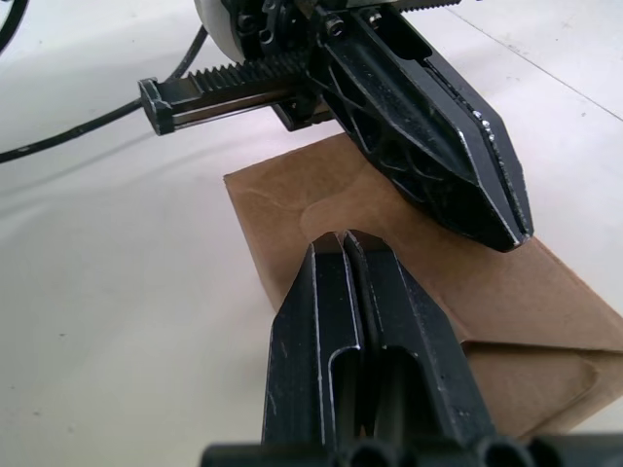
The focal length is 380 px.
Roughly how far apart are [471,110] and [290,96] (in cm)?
5.4

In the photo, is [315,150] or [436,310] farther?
[315,150]

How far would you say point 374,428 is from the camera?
0.064 metres

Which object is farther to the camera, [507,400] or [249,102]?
[249,102]

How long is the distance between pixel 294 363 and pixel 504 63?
0.297 meters

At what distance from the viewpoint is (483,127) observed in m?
0.092

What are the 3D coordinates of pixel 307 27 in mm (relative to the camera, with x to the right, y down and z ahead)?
(-1, -60, 112)

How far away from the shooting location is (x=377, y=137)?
0.101 m

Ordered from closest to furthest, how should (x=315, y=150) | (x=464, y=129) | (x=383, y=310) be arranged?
(x=383, y=310)
(x=464, y=129)
(x=315, y=150)

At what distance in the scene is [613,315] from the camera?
86 mm

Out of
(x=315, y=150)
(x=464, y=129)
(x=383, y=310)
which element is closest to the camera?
(x=383, y=310)

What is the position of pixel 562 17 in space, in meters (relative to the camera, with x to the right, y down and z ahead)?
(0.204, -0.174, 0.305)

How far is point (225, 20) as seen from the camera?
0.117 m

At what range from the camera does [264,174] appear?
0.125 m

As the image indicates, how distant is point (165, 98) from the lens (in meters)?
0.100

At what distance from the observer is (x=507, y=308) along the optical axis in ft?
0.294

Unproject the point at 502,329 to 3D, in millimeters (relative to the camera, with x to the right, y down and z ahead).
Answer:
(44, 22, 87)

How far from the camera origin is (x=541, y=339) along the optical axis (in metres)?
0.084

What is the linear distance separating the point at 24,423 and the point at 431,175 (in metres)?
0.172

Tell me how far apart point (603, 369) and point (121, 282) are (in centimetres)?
18.2

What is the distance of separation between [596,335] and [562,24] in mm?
317

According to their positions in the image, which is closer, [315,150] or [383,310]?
[383,310]
